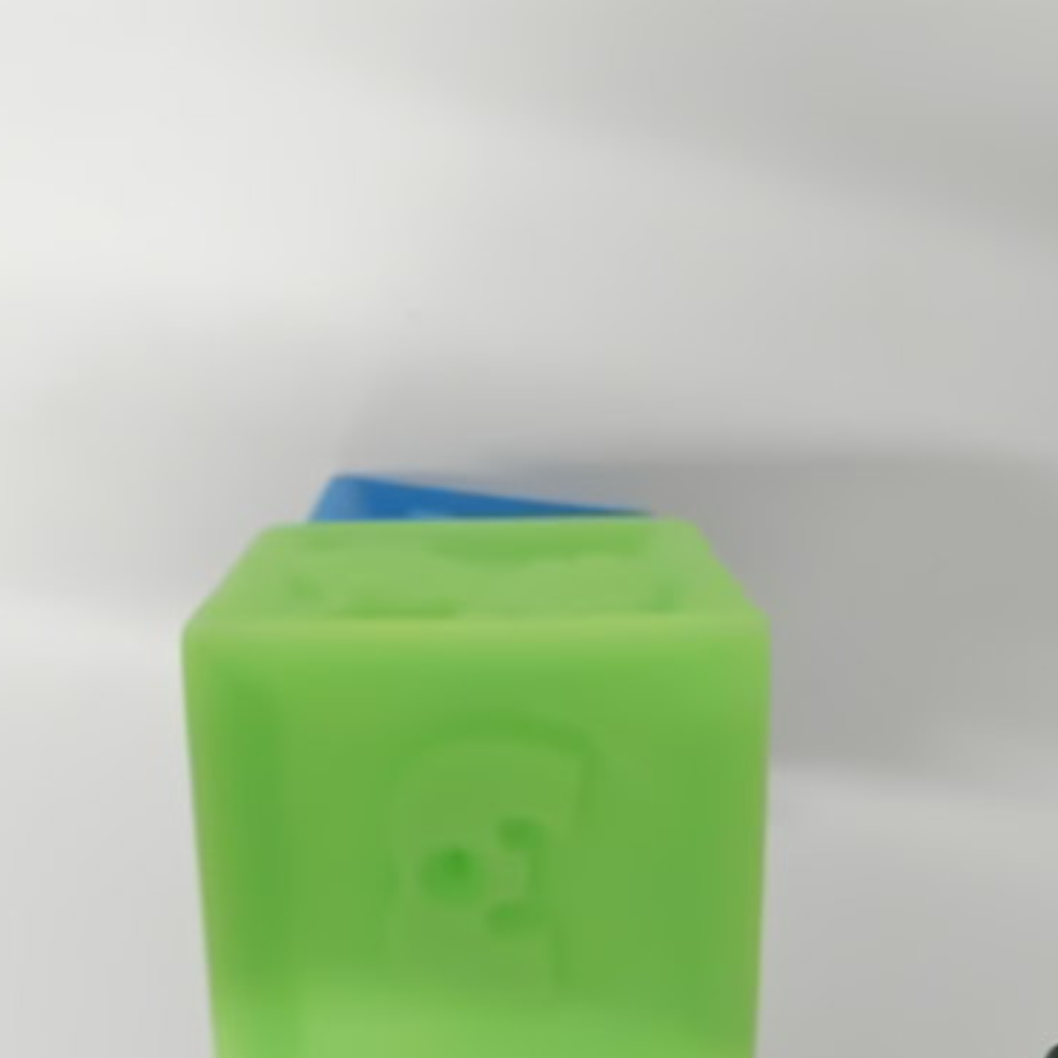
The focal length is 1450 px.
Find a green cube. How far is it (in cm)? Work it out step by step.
Pixel: (477, 732)
Edges: (198, 832), (759, 826)
Apparent span = √((759 − 198)² + (832 − 826)²) = 561 px
True span ≈ 5.4 cm
Depth = focal length × true span ÷ apparent span = 1450 × 5.4 ÷ 561 = 14.0 cm
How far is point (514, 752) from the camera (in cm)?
13.8
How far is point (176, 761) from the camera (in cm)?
24.7
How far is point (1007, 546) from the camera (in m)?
0.23
